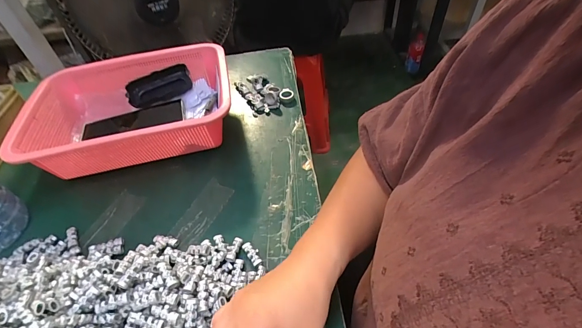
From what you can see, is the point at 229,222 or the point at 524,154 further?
the point at 229,222

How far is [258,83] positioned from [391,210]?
389 millimetres

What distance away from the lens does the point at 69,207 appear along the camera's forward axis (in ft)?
1.37

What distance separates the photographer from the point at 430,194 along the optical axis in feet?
0.69

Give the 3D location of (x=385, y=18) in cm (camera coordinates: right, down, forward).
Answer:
(72.2, -111.1, 231.8)

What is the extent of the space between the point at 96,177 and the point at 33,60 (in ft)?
0.82

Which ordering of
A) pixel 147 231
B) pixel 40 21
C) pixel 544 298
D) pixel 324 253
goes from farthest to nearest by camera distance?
pixel 40 21 > pixel 147 231 > pixel 324 253 > pixel 544 298

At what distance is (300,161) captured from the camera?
0.44m

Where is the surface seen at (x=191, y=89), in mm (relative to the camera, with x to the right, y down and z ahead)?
(-173, -129, 530)

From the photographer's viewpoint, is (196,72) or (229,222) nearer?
(229,222)

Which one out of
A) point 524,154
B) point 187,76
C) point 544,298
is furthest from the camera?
point 187,76

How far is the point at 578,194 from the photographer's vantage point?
5.86 inches

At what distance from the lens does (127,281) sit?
0.985 feet

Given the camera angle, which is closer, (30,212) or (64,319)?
(64,319)

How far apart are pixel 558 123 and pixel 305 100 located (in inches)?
45.81

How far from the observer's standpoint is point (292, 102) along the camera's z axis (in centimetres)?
53.4

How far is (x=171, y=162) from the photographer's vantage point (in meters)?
0.46

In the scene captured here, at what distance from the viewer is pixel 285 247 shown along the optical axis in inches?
13.80

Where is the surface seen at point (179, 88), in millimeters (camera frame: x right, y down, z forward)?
(-193, -130, 529)

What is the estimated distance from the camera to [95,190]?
0.44m

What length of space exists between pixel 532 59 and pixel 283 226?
0.926ft

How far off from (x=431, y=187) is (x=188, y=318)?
245 millimetres

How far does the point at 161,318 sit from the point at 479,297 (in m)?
0.26
